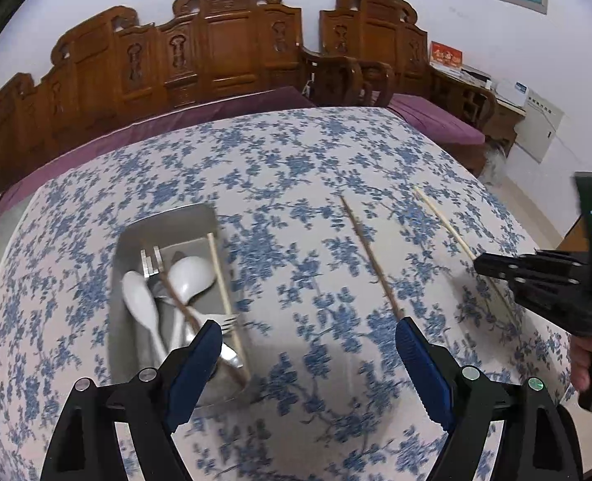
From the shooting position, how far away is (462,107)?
1.01 meters

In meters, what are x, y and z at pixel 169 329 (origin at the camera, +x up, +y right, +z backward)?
(-0.087, -0.128, -0.222)

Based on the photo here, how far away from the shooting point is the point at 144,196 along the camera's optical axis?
368 mm

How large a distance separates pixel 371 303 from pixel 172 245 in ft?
0.80

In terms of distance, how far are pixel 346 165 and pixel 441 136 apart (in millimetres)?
697

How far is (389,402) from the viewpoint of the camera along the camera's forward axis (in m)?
0.18

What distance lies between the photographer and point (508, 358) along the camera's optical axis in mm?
193

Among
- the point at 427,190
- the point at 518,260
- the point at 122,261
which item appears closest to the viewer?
the point at 518,260

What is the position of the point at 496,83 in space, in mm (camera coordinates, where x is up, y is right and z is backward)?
(1108, 1331, -1076)

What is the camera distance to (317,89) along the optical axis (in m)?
0.92

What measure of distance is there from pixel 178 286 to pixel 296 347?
13.1 cm

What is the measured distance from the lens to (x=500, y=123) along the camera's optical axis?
104.8cm

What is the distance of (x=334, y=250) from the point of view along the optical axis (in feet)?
0.97

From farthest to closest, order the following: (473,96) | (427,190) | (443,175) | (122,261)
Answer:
(473,96), (443,175), (427,190), (122,261)

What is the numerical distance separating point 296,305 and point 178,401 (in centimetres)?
18.8

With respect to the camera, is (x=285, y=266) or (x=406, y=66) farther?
(x=406, y=66)

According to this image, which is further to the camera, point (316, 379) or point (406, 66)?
point (406, 66)

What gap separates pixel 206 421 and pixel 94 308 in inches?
7.69

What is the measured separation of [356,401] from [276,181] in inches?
12.47

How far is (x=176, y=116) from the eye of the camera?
2.948ft

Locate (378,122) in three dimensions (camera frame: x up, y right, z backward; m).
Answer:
(0.308, 0.208, -0.582)

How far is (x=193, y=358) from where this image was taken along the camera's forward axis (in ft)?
0.28

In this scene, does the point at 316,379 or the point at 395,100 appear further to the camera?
the point at 395,100
